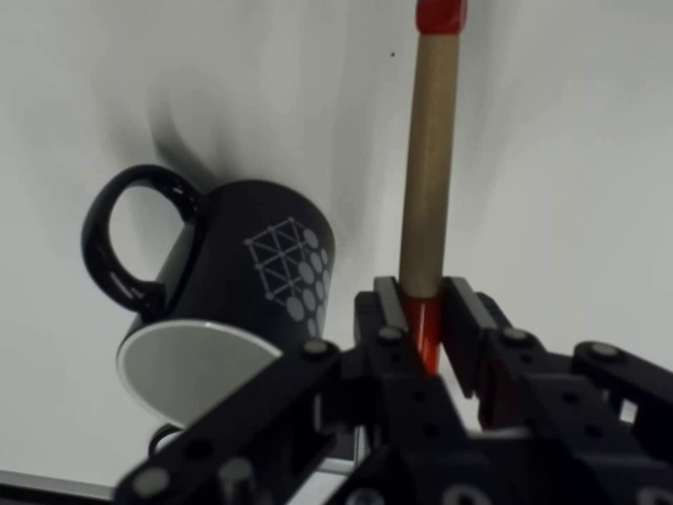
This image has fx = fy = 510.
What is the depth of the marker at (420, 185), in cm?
15.4
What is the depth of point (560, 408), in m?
0.09
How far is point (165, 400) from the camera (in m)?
0.23
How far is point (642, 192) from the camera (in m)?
0.24
